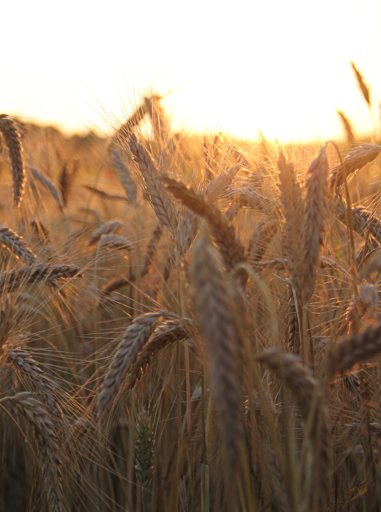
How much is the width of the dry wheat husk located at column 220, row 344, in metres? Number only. 0.013
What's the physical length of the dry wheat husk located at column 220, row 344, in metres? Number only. 0.095
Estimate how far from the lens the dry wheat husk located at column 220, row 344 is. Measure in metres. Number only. 0.176
